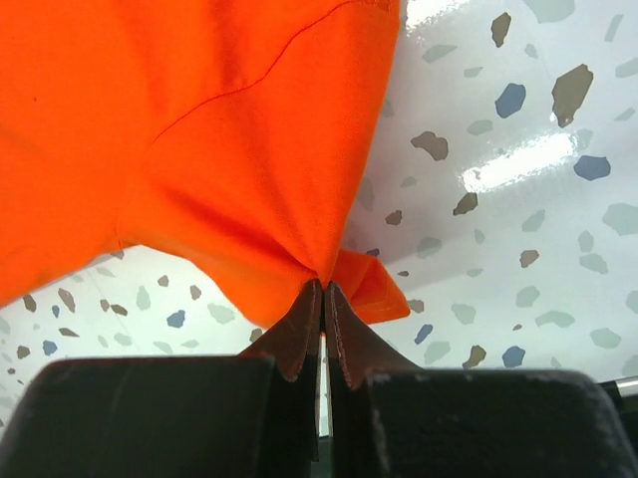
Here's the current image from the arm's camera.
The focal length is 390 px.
additional distance the surface at 188,325 beyond the surface at 237,299 ... 0.04m
the surface at 181,138 camera distance ... 0.22m
point-to-point distance the surface at 410,180–the surface at 237,299 ... 0.12m
farther object (the surface at 139,95 | the surface at 125,343) ... the surface at 125,343
the surface at 329,300 depth (from camera) ... 0.12m
sensor-to-surface at 410,180 distance ... 0.21m
